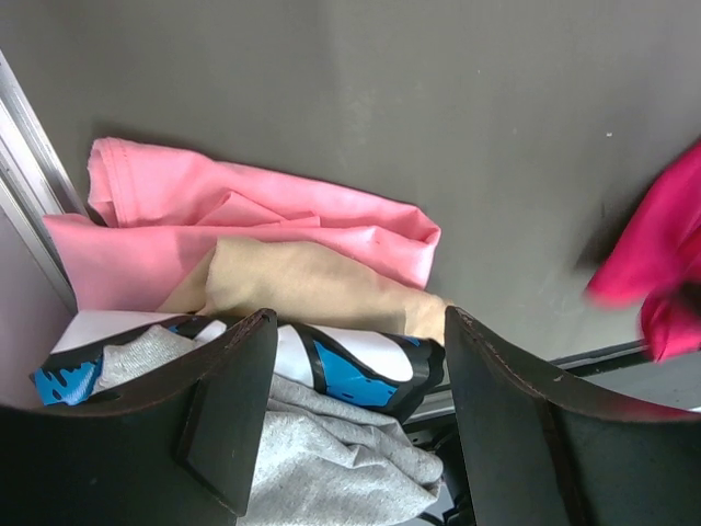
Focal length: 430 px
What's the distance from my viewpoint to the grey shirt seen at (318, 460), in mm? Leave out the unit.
244
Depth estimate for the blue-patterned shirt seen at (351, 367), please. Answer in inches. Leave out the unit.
9.0
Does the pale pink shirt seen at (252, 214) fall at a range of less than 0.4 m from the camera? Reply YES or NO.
YES
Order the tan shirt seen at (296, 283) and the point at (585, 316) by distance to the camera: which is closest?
tan shirt seen at (296, 283)
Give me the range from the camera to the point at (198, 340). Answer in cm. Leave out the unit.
20.7
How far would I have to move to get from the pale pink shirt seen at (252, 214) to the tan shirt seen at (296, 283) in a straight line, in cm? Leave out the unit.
5.0
